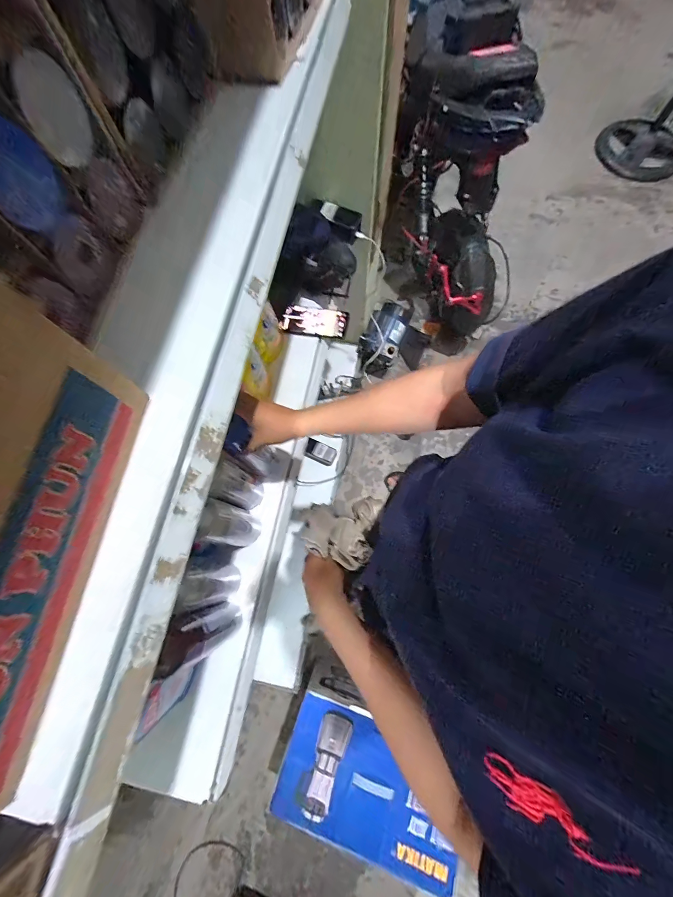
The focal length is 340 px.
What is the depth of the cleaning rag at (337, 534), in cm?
45.9
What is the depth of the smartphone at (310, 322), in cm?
77.7
